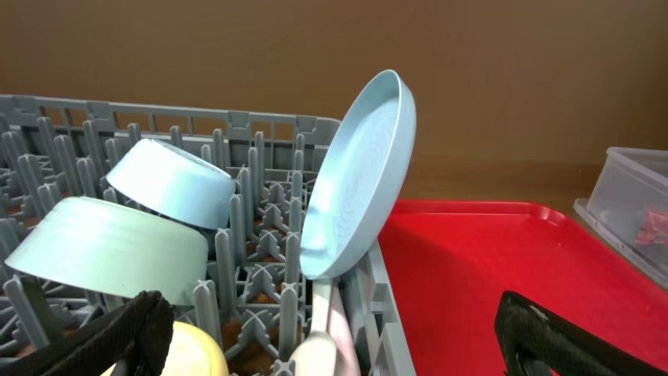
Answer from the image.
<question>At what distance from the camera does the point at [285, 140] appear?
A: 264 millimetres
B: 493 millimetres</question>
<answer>B</answer>
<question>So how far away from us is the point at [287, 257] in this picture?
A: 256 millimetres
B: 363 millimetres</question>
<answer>A</answer>
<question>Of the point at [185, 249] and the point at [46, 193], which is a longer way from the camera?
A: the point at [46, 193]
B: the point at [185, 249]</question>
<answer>A</answer>
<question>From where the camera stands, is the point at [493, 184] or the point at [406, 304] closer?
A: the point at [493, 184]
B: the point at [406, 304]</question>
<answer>B</answer>
